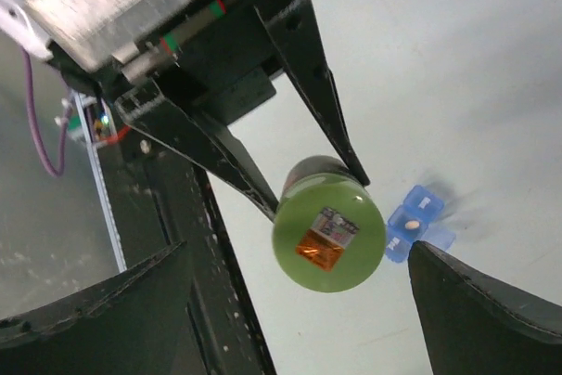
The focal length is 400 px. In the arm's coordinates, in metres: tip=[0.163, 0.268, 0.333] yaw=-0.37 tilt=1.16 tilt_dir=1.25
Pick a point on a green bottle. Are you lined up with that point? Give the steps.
Green bottle: pixel (329, 227)
Going straight down, the gripper lands at: (307, 255)
Error right in the picture ~ 0.010 m
Error up in the picture ~ 0.011 m
Picture right, in the arm's axes = (cos(yaw), sin(yaw)) = (cos(-0.37), sin(-0.37)) = (0.932, -0.362)
Picture up, in the arm's axes = (-sin(yaw), cos(yaw)) = (0.362, 0.932)
Move = error right * picture right + error up * picture up = 0.010 * (0.932, -0.362) + 0.011 * (0.362, 0.932) = (0.013, 0.007) m
New position = tip + move = (0.163, 0.268) + (0.013, 0.007) = (0.176, 0.275) m
Length of the move = sqrt(0.013**2 + 0.007**2) = 0.015 m
Lined up (within 0.02 m)? 0.015 < 0.02, so yes
